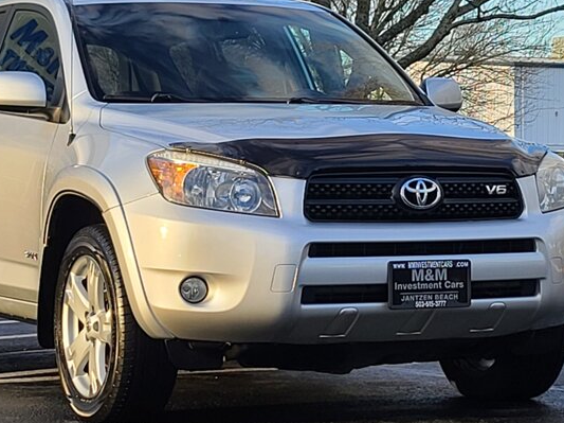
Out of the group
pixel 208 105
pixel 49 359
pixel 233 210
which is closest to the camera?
pixel 233 210

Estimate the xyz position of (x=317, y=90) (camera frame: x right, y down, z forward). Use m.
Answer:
(0.17, -0.57, 6.57)

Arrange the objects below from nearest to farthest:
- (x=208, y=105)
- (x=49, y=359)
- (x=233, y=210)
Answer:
1. (x=233, y=210)
2. (x=208, y=105)
3. (x=49, y=359)

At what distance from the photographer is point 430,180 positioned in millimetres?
5257

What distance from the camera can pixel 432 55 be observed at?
24.8 m

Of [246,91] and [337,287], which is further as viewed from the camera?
[246,91]

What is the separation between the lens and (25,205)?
6.25 meters

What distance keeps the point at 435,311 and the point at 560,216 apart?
0.76 m

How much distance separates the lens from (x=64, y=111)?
20.1 feet

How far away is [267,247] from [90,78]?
1.63 metres

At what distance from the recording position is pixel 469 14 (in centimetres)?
1881

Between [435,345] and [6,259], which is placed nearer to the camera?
[435,345]

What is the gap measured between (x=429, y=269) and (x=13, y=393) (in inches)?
95.0

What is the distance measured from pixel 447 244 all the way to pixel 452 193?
22cm

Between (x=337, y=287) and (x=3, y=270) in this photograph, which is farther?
(x=3, y=270)

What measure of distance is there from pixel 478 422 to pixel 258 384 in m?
1.48

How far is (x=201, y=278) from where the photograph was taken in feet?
16.7

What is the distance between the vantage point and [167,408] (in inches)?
236

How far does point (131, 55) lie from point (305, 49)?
0.95 metres

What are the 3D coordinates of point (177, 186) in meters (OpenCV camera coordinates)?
(-0.39, -0.10, 5.18)

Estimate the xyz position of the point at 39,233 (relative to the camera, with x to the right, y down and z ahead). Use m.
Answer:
(-1.08, 0.10, 6.13)

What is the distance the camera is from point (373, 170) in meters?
5.20

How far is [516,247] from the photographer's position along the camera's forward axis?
5.41m
